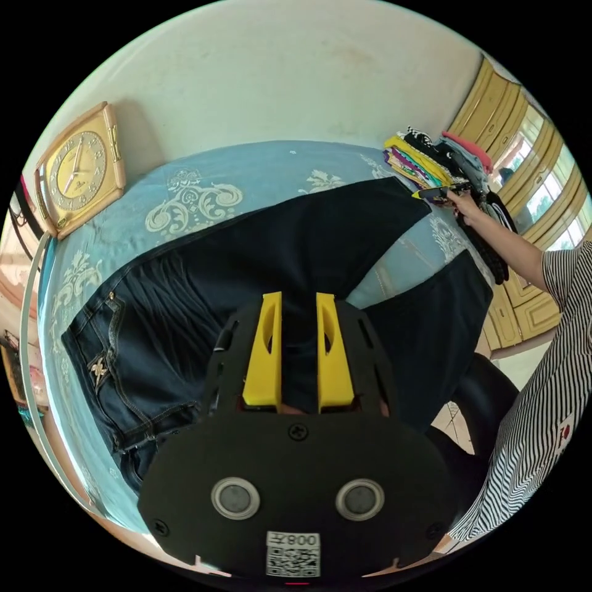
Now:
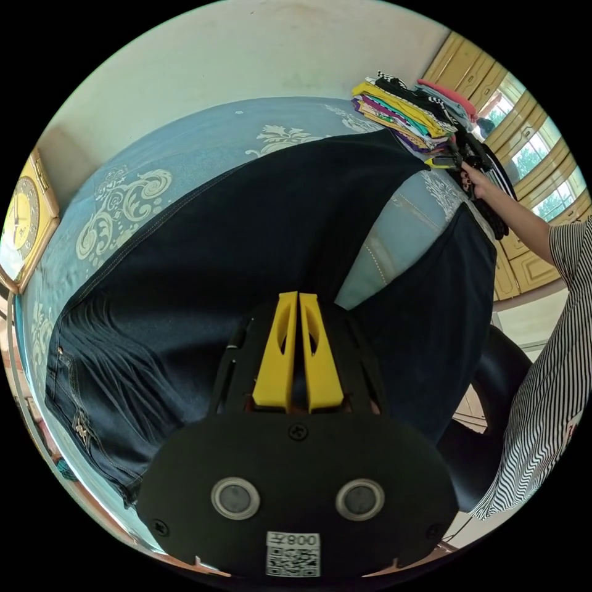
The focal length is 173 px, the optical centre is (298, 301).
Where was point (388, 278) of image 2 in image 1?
[388, 295]
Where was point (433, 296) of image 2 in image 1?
[423, 313]
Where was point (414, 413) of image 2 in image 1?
[402, 400]
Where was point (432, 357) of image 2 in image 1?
[419, 358]
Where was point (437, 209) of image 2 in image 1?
[438, 253]
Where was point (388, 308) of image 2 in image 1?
[386, 314]
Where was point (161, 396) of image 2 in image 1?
[212, 341]
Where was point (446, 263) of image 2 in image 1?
[437, 292]
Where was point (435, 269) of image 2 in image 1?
[427, 295]
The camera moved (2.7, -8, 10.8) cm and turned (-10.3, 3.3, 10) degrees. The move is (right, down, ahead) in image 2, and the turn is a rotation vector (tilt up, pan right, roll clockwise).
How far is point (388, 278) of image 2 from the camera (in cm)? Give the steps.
In image 1: (388, 295)
Lens distortion: too large to triangulate
Estimated depth ≈ 27.8 cm
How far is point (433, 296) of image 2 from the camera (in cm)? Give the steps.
In image 1: (423, 313)
Lens distortion: too large to triangulate
Estimated depth ≈ 27.4 cm
